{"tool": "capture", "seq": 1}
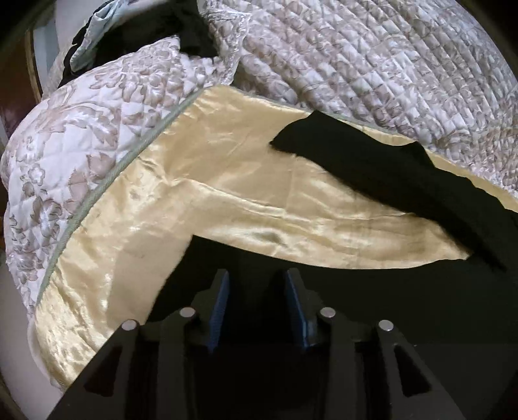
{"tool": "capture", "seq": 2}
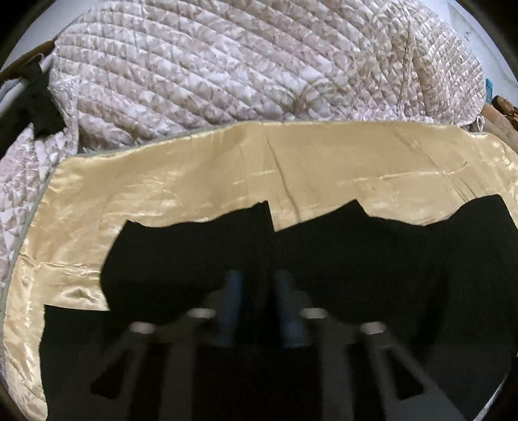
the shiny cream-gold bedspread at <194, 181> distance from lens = 229mm.
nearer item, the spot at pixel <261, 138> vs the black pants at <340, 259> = The black pants at <340, 259>.
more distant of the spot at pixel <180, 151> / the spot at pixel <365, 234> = The spot at pixel <180, 151>.
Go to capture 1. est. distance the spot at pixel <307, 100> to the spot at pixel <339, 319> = 376mm.
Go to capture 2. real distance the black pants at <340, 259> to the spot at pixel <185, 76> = 369mm.
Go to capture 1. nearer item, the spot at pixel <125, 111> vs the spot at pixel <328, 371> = The spot at pixel <328, 371>.
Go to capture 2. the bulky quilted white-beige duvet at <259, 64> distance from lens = 279mm.
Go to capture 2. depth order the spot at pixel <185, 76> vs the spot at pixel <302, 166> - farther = The spot at pixel <185, 76>.
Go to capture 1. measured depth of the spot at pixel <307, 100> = 321mm.
